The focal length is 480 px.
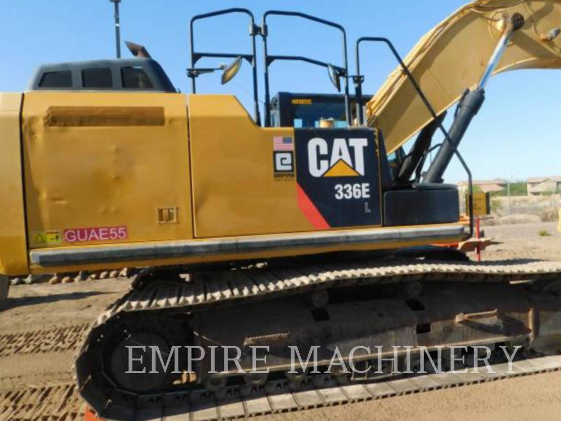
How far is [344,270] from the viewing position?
4076mm

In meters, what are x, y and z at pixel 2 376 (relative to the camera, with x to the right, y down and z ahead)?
(-2.86, 1.71, 5.12)

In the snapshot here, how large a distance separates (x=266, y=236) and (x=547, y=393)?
267 centimetres

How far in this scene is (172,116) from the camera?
3.78 metres

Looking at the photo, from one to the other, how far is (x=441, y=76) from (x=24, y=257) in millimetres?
4266

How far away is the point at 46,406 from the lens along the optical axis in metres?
4.24

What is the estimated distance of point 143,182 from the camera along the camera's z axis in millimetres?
3728

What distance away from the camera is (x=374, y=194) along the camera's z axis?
414 centimetres

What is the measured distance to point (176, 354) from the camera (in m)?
3.99

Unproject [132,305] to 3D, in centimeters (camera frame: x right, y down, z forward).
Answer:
(-110, 71, 367)

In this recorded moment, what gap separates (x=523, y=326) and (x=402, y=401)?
155 cm

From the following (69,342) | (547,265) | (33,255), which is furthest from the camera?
(69,342)

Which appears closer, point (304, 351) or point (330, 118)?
point (304, 351)

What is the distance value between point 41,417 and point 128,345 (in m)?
0.96

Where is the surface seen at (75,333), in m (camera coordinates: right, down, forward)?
(-2.77, 1.67, 6.68)

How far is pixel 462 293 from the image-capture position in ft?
14.7

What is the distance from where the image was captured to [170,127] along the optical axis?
12.4 feet

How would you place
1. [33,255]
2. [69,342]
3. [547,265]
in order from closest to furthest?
[33,255]
[547,265]
[69,342]

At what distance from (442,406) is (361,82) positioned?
2897mm

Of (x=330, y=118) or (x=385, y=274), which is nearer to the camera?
(x=385, y=274)

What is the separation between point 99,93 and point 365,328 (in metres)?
2.93

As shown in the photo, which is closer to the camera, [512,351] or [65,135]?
[65,135]

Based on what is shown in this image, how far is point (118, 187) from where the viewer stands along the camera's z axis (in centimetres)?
370
